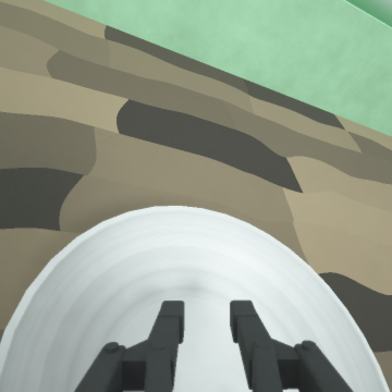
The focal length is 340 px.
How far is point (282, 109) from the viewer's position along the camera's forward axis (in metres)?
0.458

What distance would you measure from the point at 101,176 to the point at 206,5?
1.076 feet

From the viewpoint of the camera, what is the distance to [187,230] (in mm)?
198

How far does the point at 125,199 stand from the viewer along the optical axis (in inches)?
9.04

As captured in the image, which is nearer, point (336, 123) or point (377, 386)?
point (377, 386)

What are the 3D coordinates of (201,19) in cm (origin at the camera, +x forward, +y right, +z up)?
(45.8, 0.8, 24.0)

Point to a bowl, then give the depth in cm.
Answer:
(173,265), 19.4 cm

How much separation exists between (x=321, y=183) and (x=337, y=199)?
0.024 m

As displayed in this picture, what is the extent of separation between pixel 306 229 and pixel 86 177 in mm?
189

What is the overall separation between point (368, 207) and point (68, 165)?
1.038 feet

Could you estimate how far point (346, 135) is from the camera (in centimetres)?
49.7

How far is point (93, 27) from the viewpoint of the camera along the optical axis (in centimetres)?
38.2

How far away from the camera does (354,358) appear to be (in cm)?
18.1

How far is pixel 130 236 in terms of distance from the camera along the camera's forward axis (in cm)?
17.7

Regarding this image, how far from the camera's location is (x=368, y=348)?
0.592 feet

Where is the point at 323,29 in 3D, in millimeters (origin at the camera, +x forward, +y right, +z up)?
(486, 188, 245)
